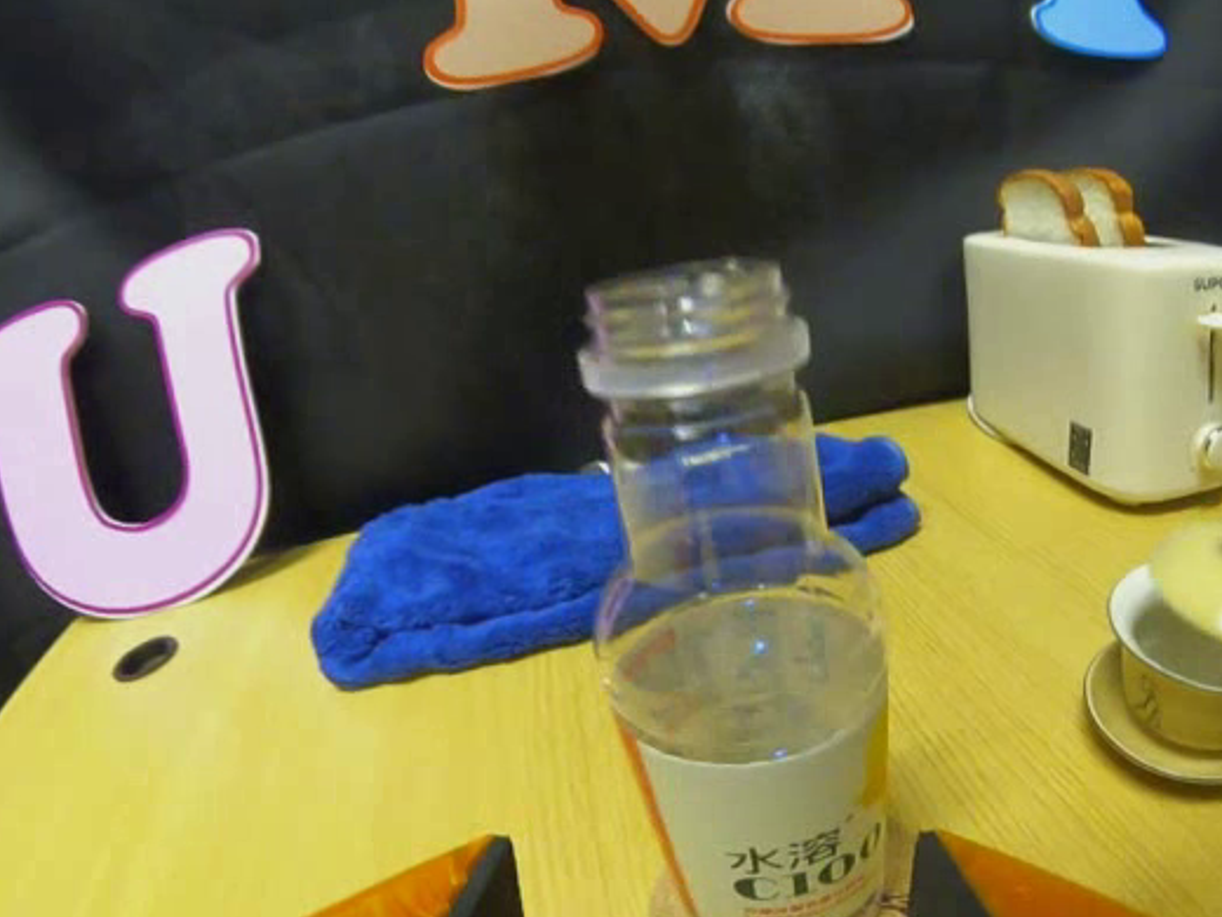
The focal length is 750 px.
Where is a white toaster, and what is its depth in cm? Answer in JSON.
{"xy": [1115, 325], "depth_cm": 33.7}
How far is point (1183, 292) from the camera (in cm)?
31.5
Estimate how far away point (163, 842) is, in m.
0.24
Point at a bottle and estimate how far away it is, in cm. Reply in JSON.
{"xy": [739, 612], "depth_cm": 12.6}
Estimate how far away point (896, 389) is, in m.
0.59
